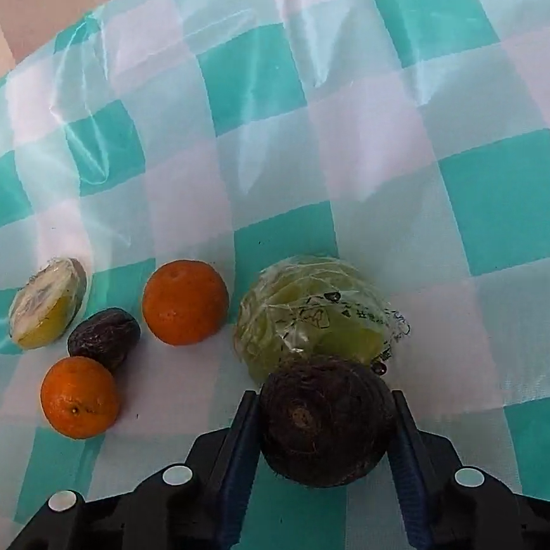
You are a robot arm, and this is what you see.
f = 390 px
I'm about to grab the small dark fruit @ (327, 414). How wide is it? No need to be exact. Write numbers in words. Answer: Thirty-seven millimetres.
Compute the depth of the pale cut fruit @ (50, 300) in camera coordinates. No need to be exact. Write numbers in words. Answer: One hundred ninety-seven millimetres.
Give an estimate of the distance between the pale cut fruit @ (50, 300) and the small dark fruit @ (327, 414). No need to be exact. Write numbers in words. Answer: One hundred ninety-seven millimetres.
